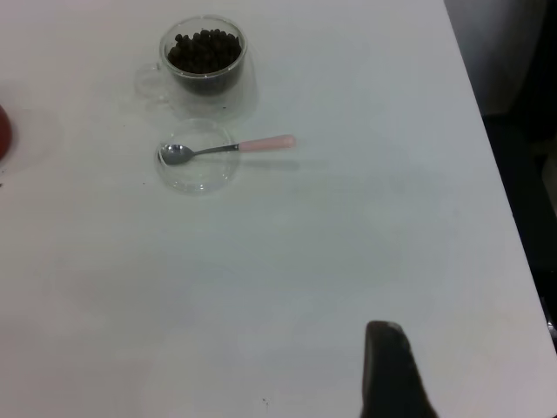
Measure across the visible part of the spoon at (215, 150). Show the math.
Physical size ~ 14.4 cm
Edge pixels: (159, 156), (295, 143)
Apparent size = sqrt((295 - 159)**2 + (156 - 143)**2) = 137 px
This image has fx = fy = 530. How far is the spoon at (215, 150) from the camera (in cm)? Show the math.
Depth = focal length * physical size / apparent size = 530 * 14.4 / 137 = 55.7 cm
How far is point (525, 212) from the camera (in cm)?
89.4
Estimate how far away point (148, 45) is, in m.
0.638
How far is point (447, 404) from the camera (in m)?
0.436
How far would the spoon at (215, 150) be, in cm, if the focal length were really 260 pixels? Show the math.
Depth = focal length * physical size / apparent size = 260 * 14.4 / 137 = 27.3 cm
